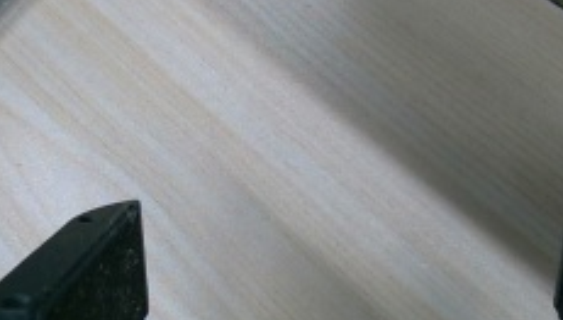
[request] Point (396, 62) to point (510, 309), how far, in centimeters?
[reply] 7.0 centimeters
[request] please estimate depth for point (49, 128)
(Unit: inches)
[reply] 6.2 inches
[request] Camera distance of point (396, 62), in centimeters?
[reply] 14.5 centimeters
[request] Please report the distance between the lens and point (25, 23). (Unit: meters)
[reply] 0.168 meters
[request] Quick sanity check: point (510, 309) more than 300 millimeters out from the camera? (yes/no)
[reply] No
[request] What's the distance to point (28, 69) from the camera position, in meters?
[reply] 0.164 meters
